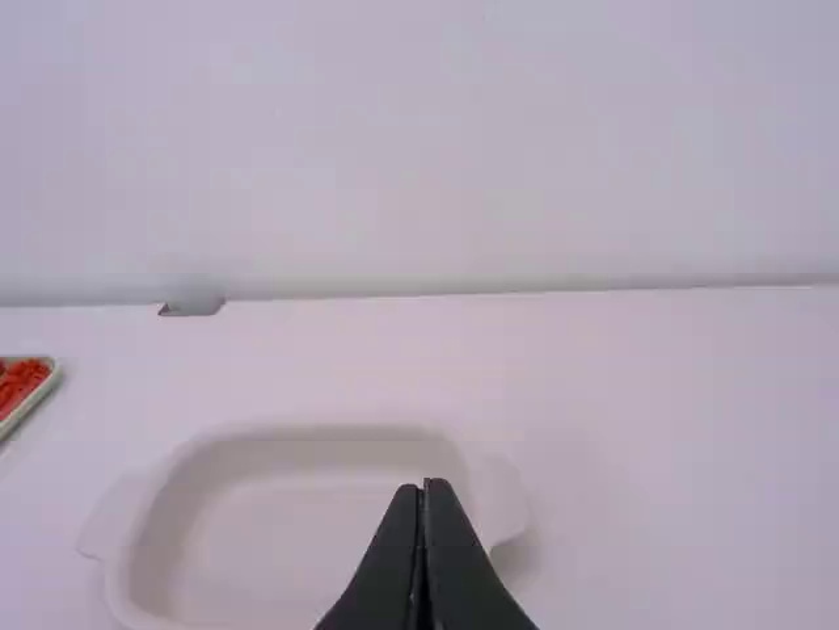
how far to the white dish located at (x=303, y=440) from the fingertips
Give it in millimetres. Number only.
269
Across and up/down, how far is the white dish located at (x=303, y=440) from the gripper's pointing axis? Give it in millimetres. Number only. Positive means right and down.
(-81, 152)
